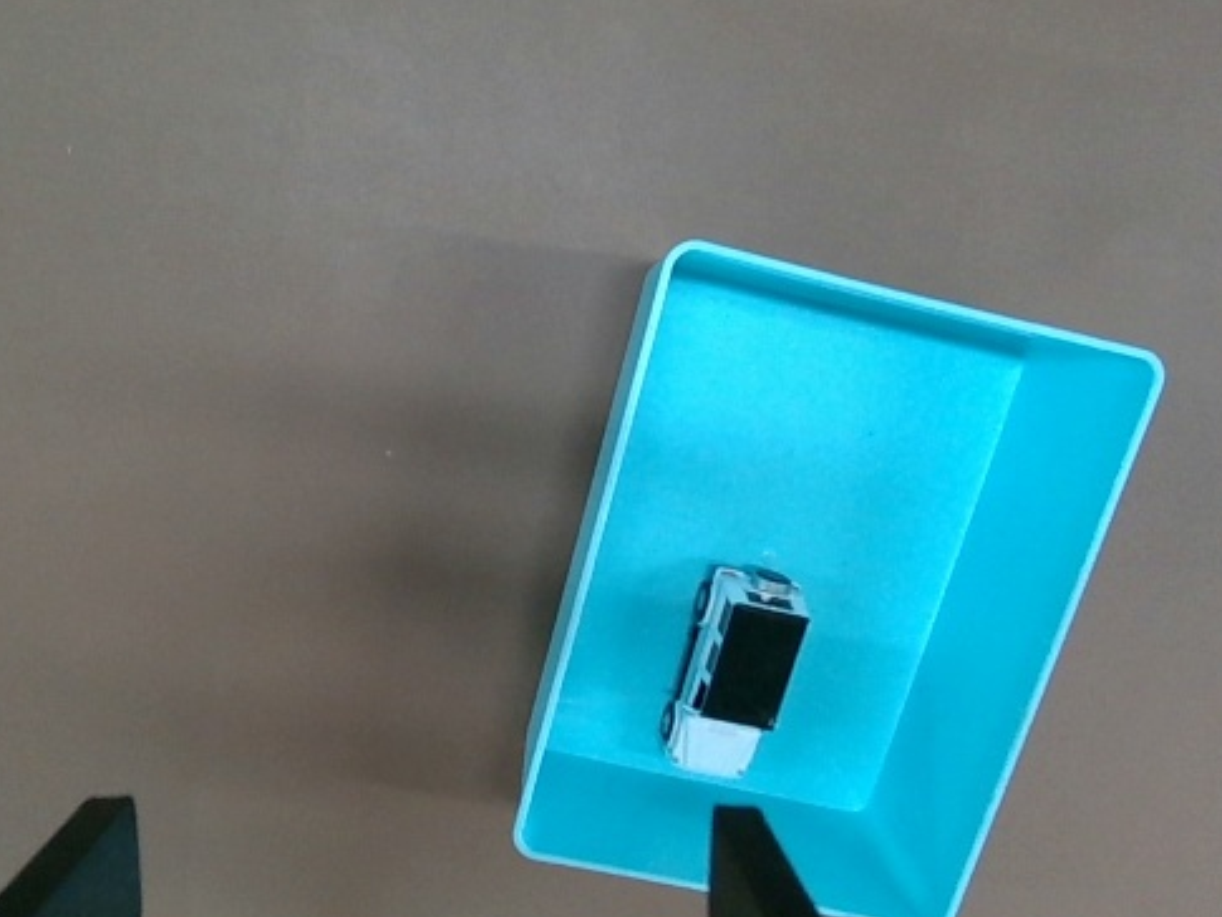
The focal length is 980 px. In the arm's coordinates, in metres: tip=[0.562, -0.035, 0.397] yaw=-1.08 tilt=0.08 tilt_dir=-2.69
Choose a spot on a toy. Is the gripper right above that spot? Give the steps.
Toy: at (742, 673)
Going straight down, the gripper lands at: (473, 440)
Gap right in the image: about 0.147 m
Gap up in the image: about -0.124 m
Image right, in the arm's axes = (cos(yaw), sin(yaw)) = (cos(-1.08), sin(-1.08)) = (0.471, -0.882)
Image up, in the arm's axes = (-sin(yaw), cos(yaw)) = (0.882, 0.471)
Move = gap right * image right + gap up * image up = 0.147 * (0.471, -0.882) + (-0.124) * (0.882, 0.471) = (-0.040, -0.188) m
Goal = tip + move = (0.562, -0.035) + (-0.040, -0.188) = (0.522, -0.223) m
Distance to move = sqrt((-0.040)^2 + (-0.188)^2) = 0.192 m
Lined up (within 0.02 m)? 0.192 >= 0.02, so no
